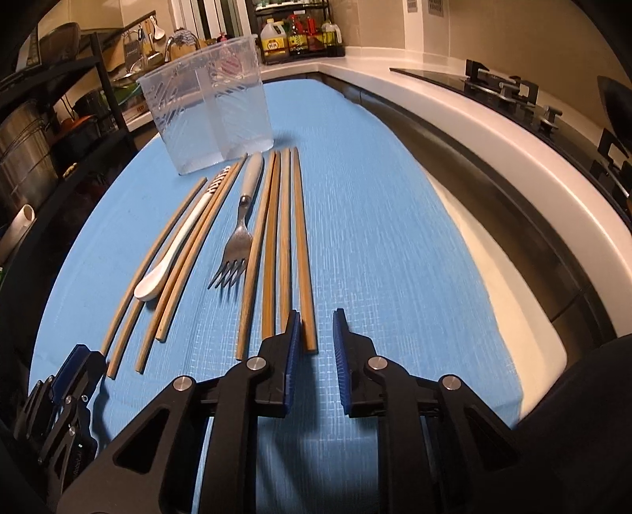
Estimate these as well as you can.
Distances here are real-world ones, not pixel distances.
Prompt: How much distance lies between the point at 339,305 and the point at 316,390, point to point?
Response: 5.0 cm

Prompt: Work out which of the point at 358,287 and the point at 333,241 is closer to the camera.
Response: the point at 358,287

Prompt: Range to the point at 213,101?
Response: 22.5 cm

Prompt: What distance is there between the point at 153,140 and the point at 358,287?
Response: 65.1 cm

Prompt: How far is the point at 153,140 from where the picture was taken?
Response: 47.7 cm

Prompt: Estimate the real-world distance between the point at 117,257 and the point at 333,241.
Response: 22.6 cm

